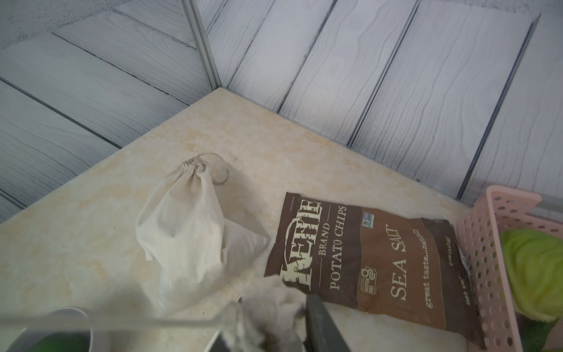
[INFO] 3D dist the surface at (x=112, y=318) to the glossy brown chip bag seen at (x=365, y=258): 388 millimeters
[INFO] distance from camera to the glossy brown chip bag seen at (x=365, y=258): 278 millimeters
[INFO] the surface at (x=411, y=245) distance from viewpoint: 280 millimeters
[INFO] further back: the surface at (x=112, y=318) or the surface at (x=391, y=82): the surface at (x=391, y=82)
[INFO] range to the surface at (x=99, y=83): 479 millimeters
